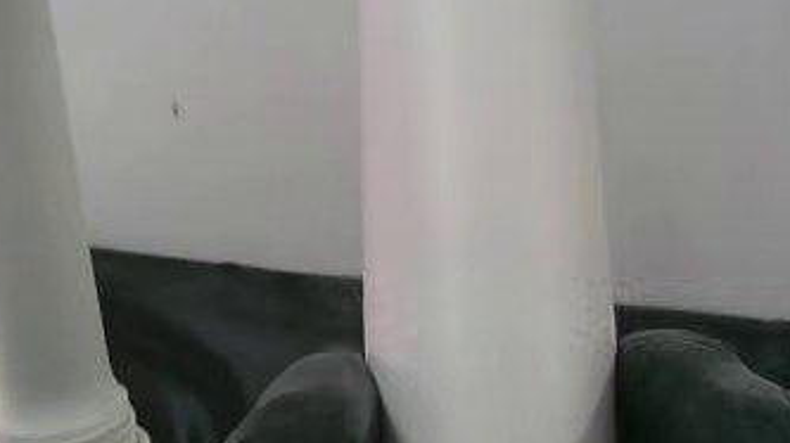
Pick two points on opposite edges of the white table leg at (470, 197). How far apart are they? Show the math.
Real size ≈ 2.4 cm
Endpoints: (363, 203), (603, 190)
Size in pixels = √((603 − 363)² + (203 − 190)²) = 240 px
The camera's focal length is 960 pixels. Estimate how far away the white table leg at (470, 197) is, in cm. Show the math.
Distance = focal length × real size ÷ size in pixels = 960 × 2.4 ÷ 240 = 9.6 cm
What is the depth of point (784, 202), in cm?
48.3
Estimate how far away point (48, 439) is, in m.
0.315
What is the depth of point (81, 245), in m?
0.311
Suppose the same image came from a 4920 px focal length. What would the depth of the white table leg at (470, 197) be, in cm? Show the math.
Distance = focal length × real size ÷ size in pixels = 4920 × 2.4 ÷ 240 = 49.2 cm
